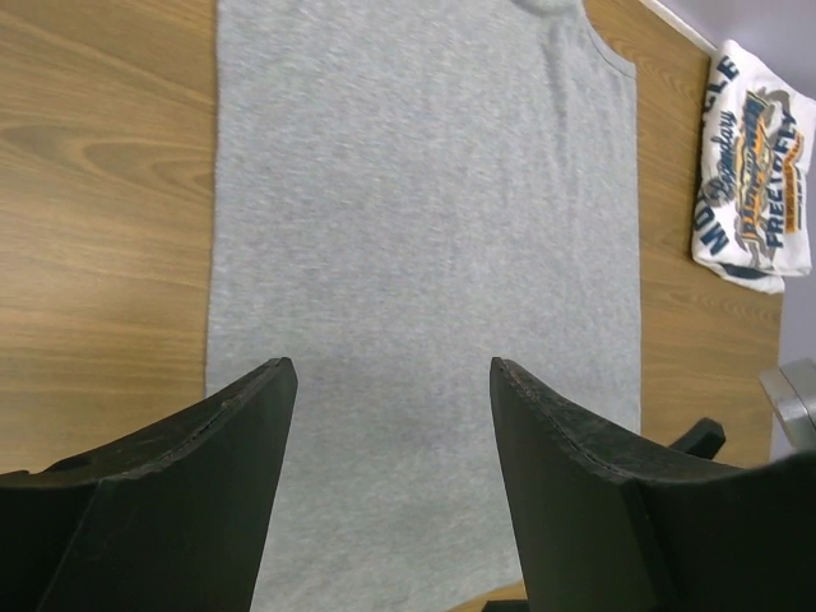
sideways offset the grey cloth at (426, 211) vs gripper
(Unit: centimetres) Number only. Use signs: + is right.
+1.8

How much farther forward along the gripper's pointing direction is the grey cloth at (426, 211) than the fingertips in centimetres? Number only.
22.3

